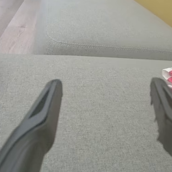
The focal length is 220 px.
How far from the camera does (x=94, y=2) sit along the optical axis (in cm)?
99.7

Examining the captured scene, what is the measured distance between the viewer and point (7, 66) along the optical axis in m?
0.419

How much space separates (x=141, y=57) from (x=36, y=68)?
0.396 m

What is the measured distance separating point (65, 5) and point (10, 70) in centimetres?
58.0

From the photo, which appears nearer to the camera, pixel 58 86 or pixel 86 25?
pixel 58 86

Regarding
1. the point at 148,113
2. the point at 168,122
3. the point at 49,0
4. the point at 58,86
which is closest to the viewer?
the point at 168,122

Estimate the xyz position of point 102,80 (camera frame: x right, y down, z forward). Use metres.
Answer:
(0.030, -0.009, 0.404)

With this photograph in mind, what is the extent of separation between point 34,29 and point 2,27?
216mm

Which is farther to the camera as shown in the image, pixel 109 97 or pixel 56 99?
pixel 109 97

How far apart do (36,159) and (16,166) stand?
10mm

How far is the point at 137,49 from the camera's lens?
692 mm

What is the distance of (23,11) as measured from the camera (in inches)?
78.20

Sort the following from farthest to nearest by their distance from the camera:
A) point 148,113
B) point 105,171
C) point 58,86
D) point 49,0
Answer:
point 49,0
point 148,113
point 105,171
point 58,86

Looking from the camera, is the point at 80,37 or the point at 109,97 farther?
the point at 80,37

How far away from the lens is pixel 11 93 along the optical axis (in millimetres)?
348

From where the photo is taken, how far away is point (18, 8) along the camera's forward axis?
6.759 feet

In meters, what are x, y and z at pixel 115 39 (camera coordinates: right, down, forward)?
(0.094, -0.147, 0.697)

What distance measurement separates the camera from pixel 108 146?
0.279m

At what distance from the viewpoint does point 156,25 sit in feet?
2.811

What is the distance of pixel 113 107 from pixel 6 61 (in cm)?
23.3

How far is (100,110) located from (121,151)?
7.4 centimetres

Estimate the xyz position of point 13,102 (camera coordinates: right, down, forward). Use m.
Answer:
(-0.102, 0.023, 0.329)

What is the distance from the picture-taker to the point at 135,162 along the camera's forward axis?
264 mm
